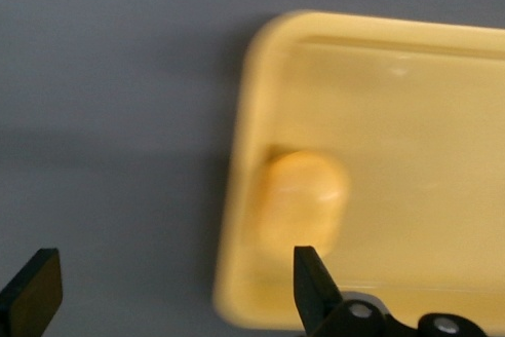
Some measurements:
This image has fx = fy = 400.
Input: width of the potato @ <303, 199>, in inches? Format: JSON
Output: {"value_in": 2.5}
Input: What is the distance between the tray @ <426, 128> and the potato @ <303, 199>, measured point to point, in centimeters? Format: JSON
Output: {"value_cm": 12.2}
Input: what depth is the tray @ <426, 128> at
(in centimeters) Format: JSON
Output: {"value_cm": 31.2}
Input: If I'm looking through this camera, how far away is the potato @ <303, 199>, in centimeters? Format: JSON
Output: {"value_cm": 27.8}
